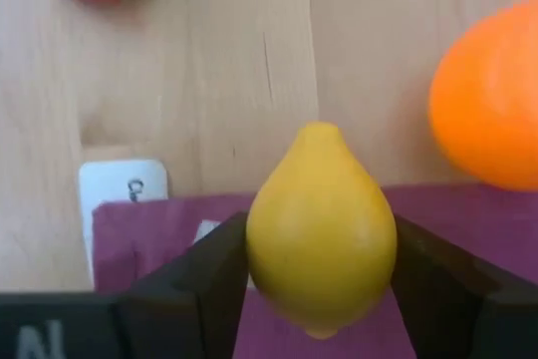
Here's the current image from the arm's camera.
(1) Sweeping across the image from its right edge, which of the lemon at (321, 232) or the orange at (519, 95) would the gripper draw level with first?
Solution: the orange
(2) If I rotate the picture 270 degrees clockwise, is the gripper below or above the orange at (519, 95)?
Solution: below
